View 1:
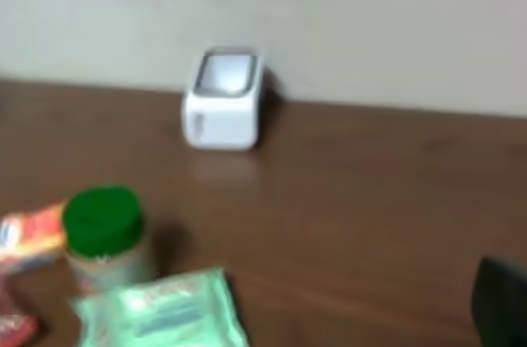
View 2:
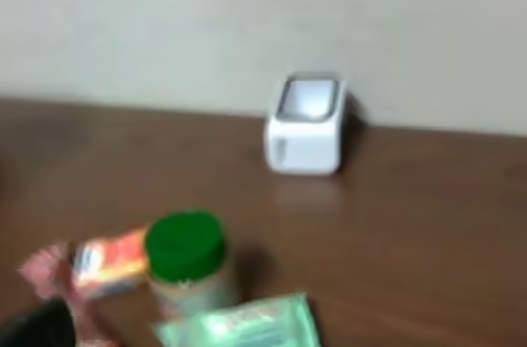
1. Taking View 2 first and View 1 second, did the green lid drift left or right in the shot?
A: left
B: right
A: left
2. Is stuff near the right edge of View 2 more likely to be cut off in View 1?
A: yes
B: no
B: no
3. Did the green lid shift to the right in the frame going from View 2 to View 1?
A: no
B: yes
A: no
